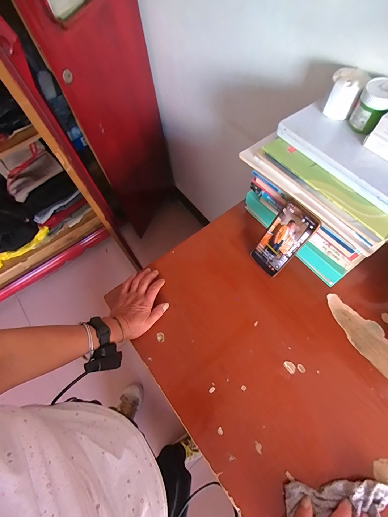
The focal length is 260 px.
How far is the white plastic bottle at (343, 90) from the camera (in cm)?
45.4
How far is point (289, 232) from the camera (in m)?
0.522
